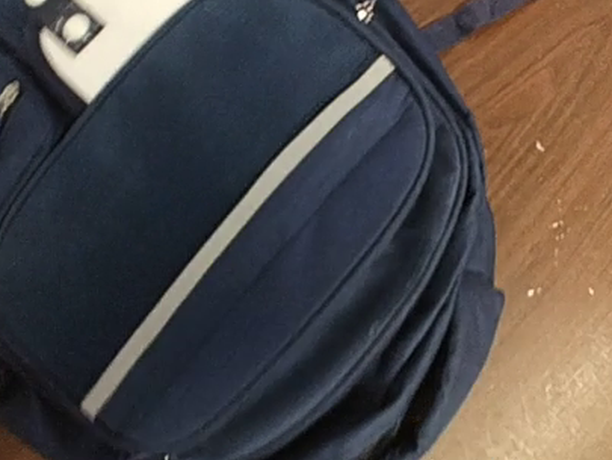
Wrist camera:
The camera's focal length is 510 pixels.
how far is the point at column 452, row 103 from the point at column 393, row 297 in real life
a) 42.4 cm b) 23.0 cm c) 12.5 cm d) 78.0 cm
c
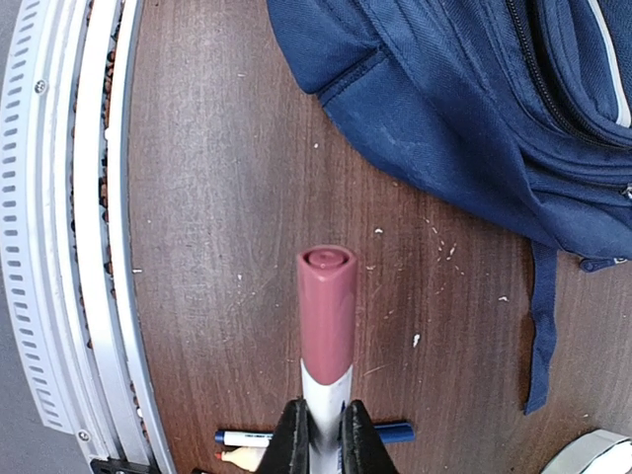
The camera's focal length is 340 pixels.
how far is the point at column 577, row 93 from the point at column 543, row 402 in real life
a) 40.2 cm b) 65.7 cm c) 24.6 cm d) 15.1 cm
c
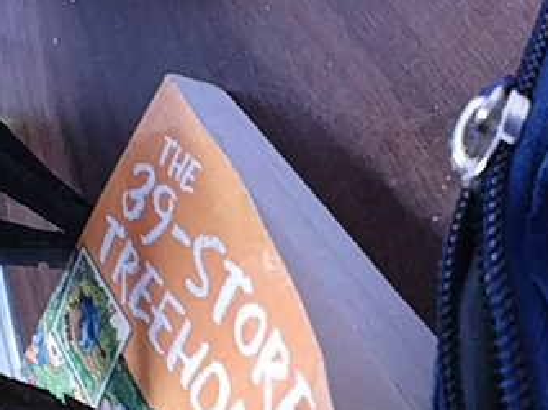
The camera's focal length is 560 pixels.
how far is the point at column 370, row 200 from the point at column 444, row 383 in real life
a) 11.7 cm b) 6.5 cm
b
